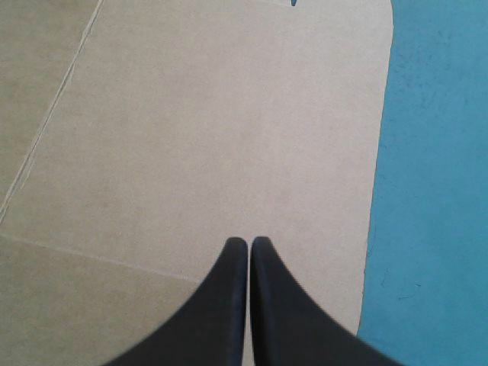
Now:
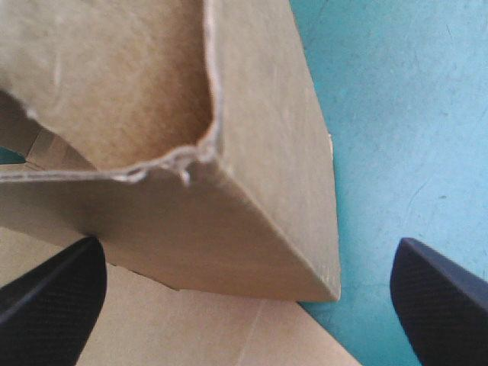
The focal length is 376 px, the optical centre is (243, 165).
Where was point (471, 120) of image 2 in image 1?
[277, 80]
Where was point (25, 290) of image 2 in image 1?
on the gripper
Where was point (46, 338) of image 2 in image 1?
on the gripper
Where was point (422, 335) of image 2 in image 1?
on the gripper
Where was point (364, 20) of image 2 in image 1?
out of view
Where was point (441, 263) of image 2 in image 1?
on the gripper
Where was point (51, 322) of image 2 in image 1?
on the gripper
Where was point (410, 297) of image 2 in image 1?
on the gripper
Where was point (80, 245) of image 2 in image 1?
on the gripper
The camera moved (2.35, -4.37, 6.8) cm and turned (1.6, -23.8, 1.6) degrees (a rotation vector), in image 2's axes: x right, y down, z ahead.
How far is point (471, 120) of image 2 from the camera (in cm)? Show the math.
Same point in image 1: (277, 80)
Lens distortion: small
Without the rotation = (277, 80) rotated by (-1.6, 23.8, -1.6) degrees = (448, 77)
Disparity in y = 77 − 120 = -43 px
Pixels from centre = 77 − 165 = -88 px
Depth = (focal length × move down − pixels from centre × move ahead) / disparity = (376 × (-4.37) − (-88) × 6.8) / (-43) = (-1643.12 − (-598.4)) / (-43) = -1044.72 / (-43) = 24.3 cm
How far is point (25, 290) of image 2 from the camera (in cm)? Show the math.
Same point in image 1: it moves with the camera, so can't triangulate
Depth ≈ 8.6 cm
